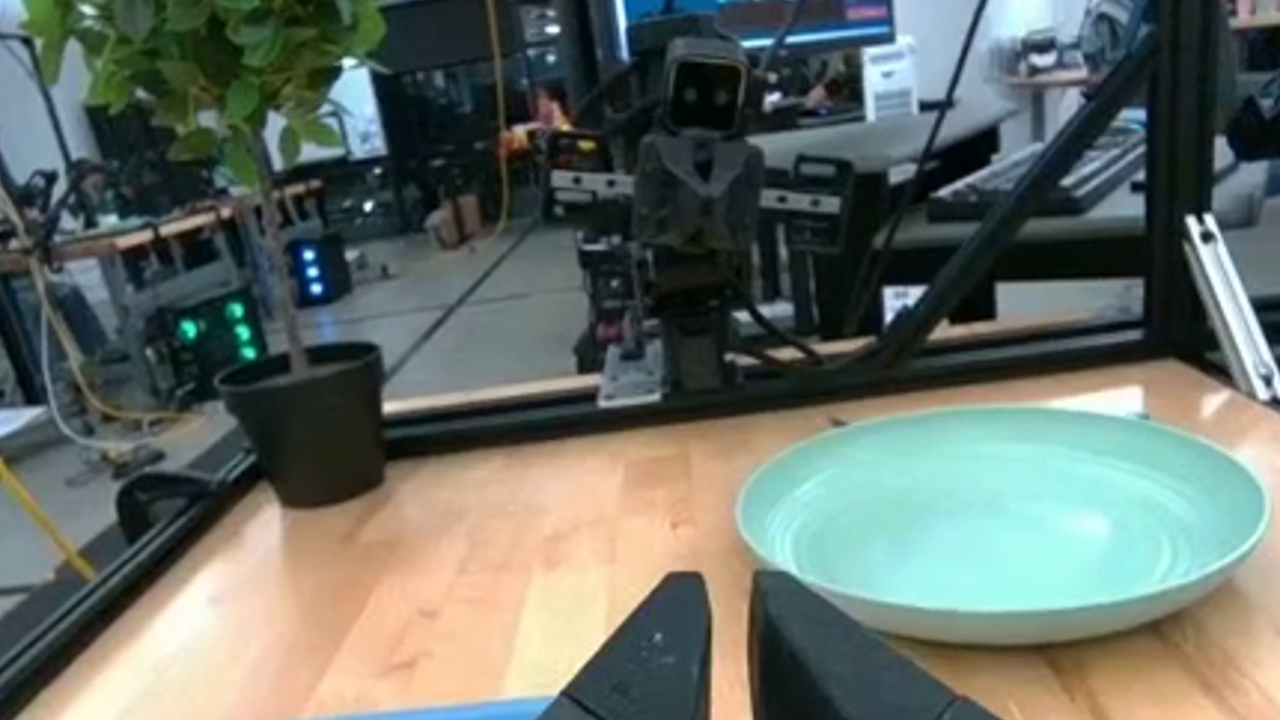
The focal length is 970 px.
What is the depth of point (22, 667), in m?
0.498
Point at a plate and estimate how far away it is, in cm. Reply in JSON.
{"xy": [986, 525], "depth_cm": 51.2}
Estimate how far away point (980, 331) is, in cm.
81.4
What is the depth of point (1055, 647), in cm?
40.4
